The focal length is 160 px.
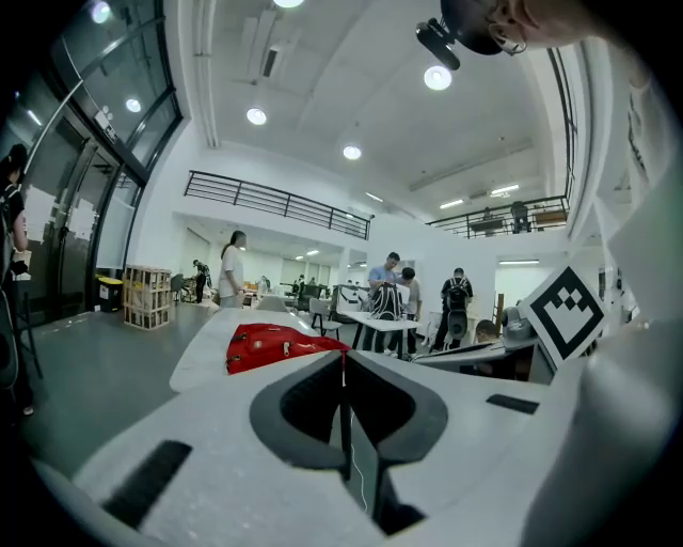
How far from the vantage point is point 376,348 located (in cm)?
226.3

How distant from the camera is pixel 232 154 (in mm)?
3677

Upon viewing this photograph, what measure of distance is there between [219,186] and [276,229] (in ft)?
7.04

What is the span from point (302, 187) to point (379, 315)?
4784 millimetres

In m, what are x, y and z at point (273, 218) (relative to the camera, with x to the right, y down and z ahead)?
(-2.026, -1.590, 4.406)

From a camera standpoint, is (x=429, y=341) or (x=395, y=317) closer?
(x=395, y=317)

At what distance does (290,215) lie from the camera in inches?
183.51

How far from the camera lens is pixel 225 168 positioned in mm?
3621

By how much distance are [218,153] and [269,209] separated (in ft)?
8.28

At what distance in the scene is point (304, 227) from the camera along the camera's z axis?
4.86 meters

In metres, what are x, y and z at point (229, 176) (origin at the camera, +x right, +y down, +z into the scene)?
(-3.264, -2.777, 3.710)

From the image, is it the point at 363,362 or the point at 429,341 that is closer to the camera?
the point at 363,362

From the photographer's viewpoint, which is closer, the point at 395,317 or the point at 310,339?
the point at 310,339

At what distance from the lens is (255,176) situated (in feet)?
13.35

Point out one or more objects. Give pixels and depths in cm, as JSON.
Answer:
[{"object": "backpack", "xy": [280, 347], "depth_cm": 45.4}]

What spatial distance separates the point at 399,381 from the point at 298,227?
510.7 centimetres

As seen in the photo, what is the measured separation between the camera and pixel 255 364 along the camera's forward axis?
0.40 m

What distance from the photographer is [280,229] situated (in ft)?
14.75
